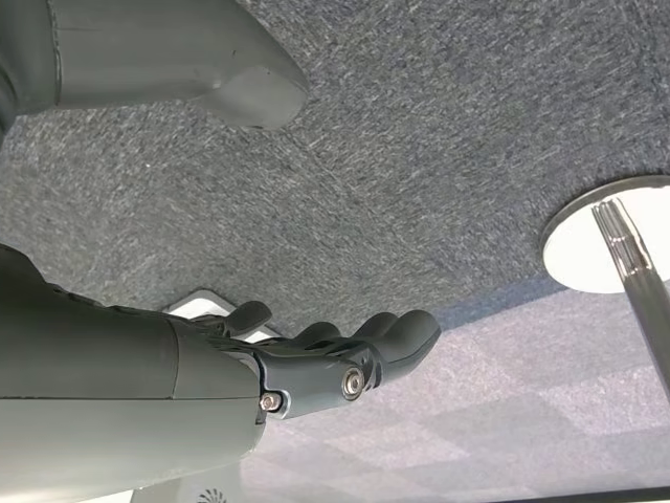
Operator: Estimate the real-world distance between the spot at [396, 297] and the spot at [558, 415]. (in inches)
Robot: 35.0 inches
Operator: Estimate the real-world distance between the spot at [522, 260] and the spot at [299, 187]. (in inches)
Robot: 21.2 inches
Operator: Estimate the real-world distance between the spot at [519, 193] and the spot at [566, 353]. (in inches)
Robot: 26.0 inches
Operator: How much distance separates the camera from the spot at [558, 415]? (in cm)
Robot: 170.1 centimeters
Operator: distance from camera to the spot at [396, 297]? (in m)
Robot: 1.279 meters
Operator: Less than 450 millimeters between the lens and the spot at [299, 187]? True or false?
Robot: false
